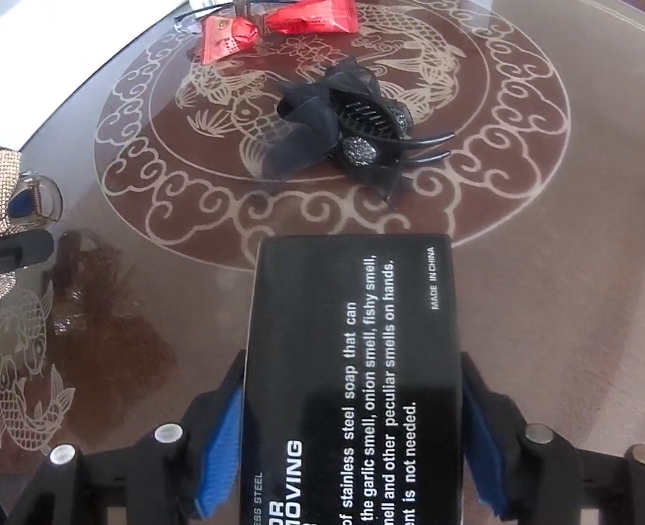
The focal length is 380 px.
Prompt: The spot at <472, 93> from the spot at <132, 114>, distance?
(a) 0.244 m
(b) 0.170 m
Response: a

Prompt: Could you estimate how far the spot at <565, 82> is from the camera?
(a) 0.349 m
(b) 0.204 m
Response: b

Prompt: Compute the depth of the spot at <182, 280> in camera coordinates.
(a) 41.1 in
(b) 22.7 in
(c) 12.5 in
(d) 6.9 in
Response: d

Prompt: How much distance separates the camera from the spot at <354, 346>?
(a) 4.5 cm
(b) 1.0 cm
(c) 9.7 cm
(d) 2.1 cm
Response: c

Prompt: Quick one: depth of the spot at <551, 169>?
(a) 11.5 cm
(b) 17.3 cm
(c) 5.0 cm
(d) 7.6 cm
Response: b

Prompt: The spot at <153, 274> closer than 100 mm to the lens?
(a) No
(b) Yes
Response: a

